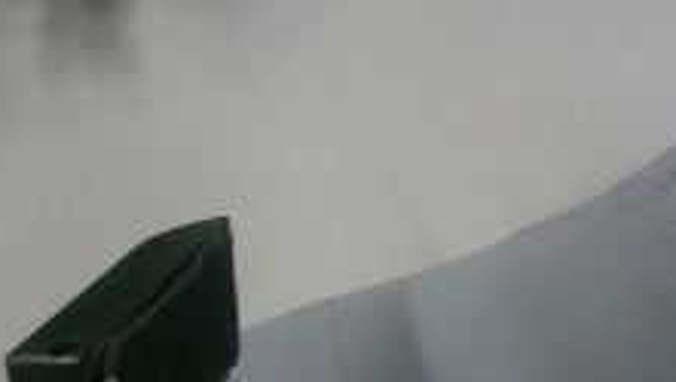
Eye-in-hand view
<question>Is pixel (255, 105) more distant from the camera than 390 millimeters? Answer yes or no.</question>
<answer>No.</answer>
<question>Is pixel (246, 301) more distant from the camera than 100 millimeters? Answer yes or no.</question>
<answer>Yes.</answer>
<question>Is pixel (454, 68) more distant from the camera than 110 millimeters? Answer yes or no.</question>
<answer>Yes.</answer>
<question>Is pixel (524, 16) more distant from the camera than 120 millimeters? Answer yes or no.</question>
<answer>Yes.</answer>
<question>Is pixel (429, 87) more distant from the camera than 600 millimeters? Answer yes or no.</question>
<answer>No.</answer>
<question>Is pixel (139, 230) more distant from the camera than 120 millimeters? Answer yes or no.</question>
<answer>Yes.</answer>
